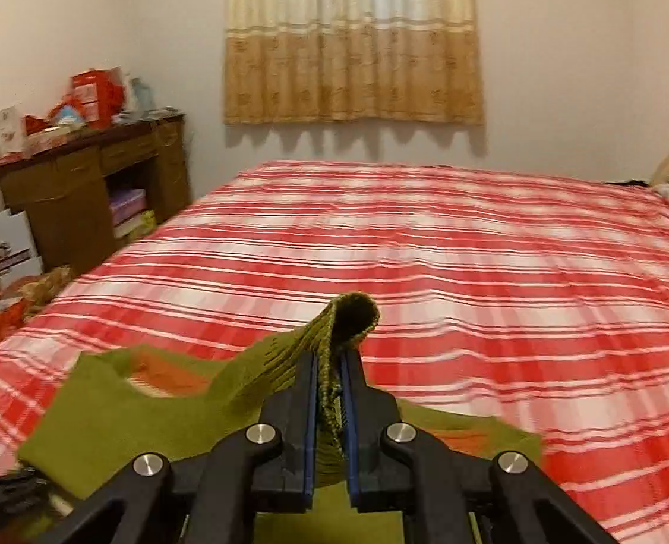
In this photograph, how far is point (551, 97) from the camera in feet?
5.387

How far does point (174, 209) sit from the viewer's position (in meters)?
2.119

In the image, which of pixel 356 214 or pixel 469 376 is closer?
pixel 469 376

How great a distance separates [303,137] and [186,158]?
2.681ft

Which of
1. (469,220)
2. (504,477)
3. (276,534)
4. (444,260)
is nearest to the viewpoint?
(504,477)

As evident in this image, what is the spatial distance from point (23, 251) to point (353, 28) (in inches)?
80.97

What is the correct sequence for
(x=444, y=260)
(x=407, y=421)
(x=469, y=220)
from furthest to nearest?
(x=469, y=220) > (x=444, y=260) > (x=407, y=421)

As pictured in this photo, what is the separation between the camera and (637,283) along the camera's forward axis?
0.467m

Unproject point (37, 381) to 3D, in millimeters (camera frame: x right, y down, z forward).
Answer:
(-332, 126, 296)

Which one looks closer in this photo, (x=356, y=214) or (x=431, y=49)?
(x=356, y=214)

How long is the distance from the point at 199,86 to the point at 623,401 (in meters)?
2.427

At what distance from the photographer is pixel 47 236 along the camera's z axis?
1.298 m

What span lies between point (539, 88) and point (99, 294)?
2.187 meters

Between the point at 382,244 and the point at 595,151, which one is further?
the point at 595,151

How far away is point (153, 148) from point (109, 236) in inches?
23.76

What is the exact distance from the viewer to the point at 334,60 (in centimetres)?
173.6

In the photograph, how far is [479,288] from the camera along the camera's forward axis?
1.603 ft

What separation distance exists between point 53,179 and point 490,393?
165.4 centimetres

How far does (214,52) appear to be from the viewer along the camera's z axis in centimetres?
186.1

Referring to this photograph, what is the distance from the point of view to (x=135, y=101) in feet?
6.222

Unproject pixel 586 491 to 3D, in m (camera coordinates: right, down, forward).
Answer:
(0.203, 0.177, 0.201)

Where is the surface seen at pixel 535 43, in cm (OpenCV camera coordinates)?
(113.9, -126.8, 152.3)

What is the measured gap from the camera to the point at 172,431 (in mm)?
262
